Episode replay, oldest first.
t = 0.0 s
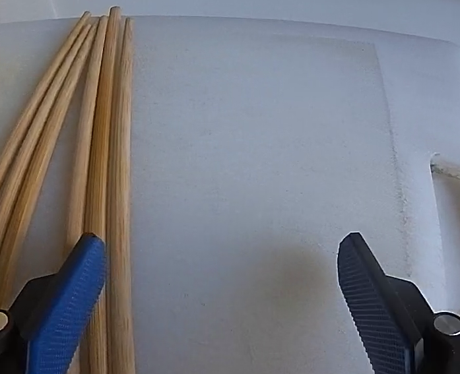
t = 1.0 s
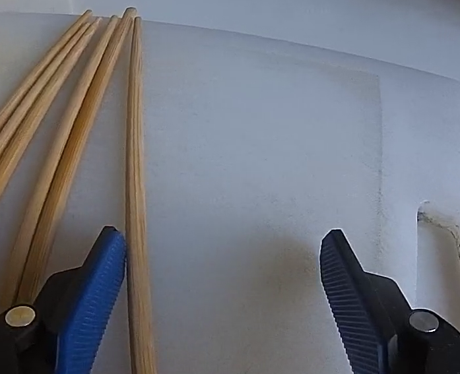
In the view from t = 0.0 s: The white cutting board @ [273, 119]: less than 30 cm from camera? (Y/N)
Y
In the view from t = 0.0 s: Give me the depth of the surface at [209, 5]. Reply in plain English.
The distance from the camera to the surface at [209, 5] is 23.7 cm.
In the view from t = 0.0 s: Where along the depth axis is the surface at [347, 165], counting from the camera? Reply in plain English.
The range from the camera to the surface at [347, 165] is 15.3 cm.
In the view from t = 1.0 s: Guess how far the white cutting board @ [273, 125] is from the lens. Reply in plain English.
The white cutting board @ [273, 125] sits 16.5 cm from the camera.
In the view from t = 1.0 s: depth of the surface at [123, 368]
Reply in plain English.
The range from the camera to the surface at [123, 368] is 10.6 cm.
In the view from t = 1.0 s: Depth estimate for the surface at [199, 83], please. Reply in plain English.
The distance between the lens and the surface at [199, 83] is 18.0 cm.
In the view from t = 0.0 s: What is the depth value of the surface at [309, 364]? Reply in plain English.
From where the picture was taken, the surface at [309, 364] is about 11.2 cm away.
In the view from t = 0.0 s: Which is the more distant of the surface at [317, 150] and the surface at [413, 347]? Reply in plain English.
Looking at the surface at [317, 150] and the surface at [413, 347], the one further back is the surface at [317, 150].
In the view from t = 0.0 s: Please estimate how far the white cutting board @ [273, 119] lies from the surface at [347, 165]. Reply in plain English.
A string stretched from the white cutting board @ [273, 119] to the surface at [347, 165] would measure 3.7 cm.
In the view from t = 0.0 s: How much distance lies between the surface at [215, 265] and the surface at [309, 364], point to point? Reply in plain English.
Taking depth into account, the surface at [215, 265] and the surface at [309, 364] are 4.4 cm apart.
